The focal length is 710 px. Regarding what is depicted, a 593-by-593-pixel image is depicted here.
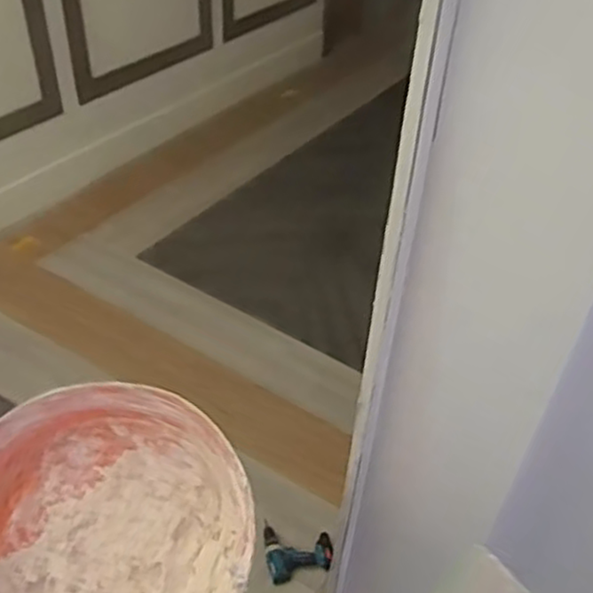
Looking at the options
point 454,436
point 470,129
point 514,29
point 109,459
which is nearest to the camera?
point 514,29

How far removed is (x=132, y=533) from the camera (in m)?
0.55

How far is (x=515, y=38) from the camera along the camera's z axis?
0.35 meters

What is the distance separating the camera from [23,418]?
0.54 metres

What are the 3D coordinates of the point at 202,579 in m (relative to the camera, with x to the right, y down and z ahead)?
(-0.072, 0.215, 0.530)

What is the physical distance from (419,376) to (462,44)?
0.23 metres

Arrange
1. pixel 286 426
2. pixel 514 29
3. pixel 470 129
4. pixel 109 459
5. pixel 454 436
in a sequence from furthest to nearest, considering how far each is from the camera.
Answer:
pixel 286 426, pixel 109 459, pixel 454 436, pixel 470 129, pixel 514 29

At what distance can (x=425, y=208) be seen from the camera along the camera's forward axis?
1.374 ft

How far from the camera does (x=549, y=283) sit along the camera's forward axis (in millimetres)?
417

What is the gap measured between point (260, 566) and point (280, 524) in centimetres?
14.1

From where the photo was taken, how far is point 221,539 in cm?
54.2

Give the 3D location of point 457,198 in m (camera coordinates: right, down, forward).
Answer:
(0.093, -0.056, 0.407)

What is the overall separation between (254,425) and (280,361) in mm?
286

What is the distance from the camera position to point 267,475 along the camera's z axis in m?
2.22

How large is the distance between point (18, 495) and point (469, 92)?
438 mm

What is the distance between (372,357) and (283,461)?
8.062ft

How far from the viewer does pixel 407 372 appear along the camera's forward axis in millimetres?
505

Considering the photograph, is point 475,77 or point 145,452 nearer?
point 475,77

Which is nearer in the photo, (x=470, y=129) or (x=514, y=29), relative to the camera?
(x=514, y=29)

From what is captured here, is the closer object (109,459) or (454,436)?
(454,436)

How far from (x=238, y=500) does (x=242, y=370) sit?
7.923 ft

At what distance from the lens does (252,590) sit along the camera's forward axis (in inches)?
82.02

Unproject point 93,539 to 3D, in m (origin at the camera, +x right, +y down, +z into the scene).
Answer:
(-0.154, 0.185, 0.541)
